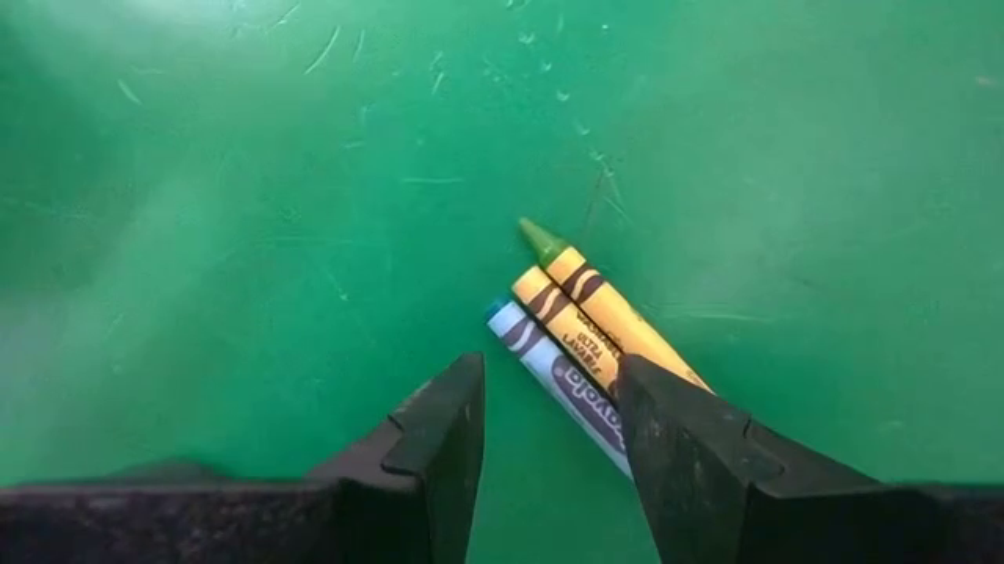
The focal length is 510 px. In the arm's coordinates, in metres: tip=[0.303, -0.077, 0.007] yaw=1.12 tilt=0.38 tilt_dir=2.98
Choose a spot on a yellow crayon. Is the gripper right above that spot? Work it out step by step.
Yellow crayon: pixel (581, 337)
Where the gripper would land: (554, 370)
Gap right in the image ≈ 0.005 m
Gap up in the image ≈ 0.007 m
Image right, in the arm's axes = (cos(yaw), sin(yaw)) = (cos(1.12), sin(1.12)) = (0.436, 0.900)
Image up, in the arm's axes = (-sin(yaw), cos(yaw)) = (-0.900, 0.436)
Move = gap right * image right + gap up * image up = 0.005 * (0.436, 0.900) + 0.007 * (-0.900, 0.436) = (-0.004, 0.008) m
Goal = tip + move = (0.303, -0.077) + (-0.004, 0.008) = (0.299, -0.069) m
Length of the move = sqrt((-0.004)^2 + 0.008^2) = 0.009 m
Lined up (within 0.02 m)? 0.009 < 0.02, so yes
